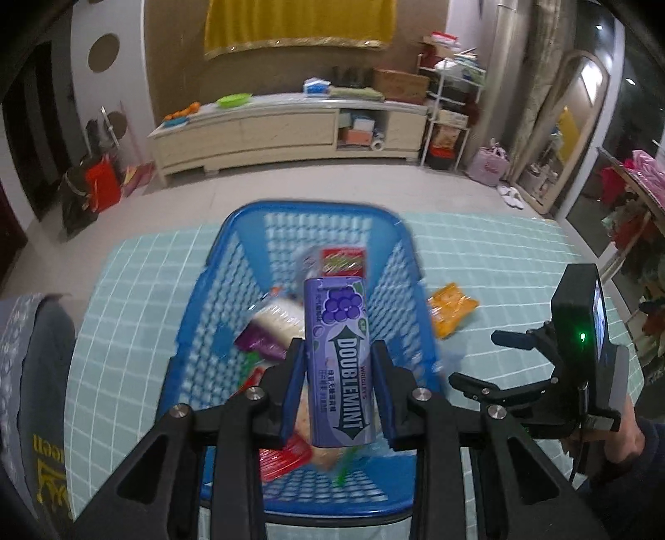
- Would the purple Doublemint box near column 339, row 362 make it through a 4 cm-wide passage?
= yes
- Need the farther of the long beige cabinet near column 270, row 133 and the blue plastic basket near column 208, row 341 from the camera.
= long beige cabinet
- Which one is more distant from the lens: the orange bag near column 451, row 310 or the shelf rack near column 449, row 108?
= shelf rack
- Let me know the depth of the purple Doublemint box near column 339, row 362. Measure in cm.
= 10.1
